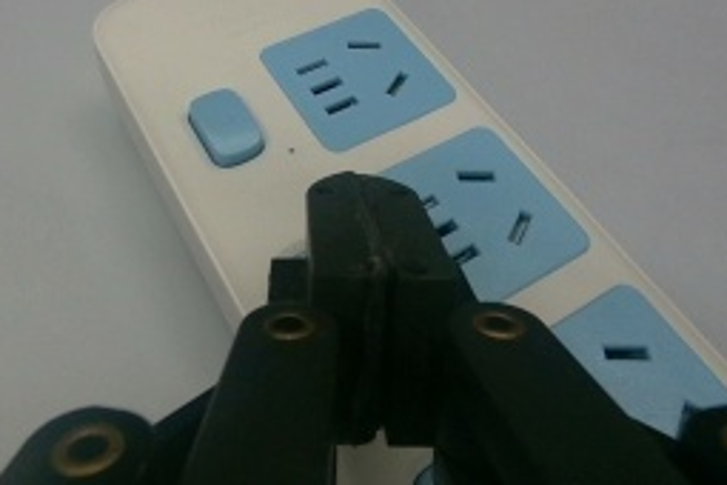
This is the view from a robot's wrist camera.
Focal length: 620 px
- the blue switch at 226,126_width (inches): 0.5
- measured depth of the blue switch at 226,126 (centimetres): 12.8
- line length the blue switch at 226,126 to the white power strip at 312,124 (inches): 0.7
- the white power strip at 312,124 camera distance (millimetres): 131
